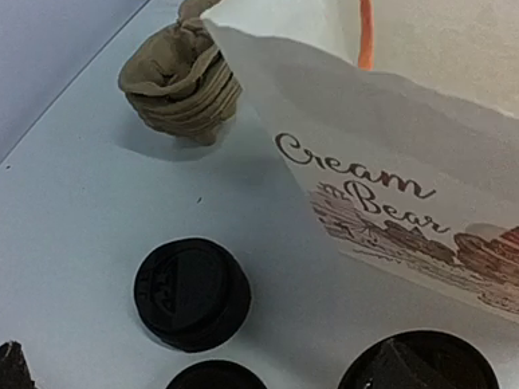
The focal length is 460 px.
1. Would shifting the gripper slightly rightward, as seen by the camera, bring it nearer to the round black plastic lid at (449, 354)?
yes
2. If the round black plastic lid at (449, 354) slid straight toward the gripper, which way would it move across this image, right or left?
left
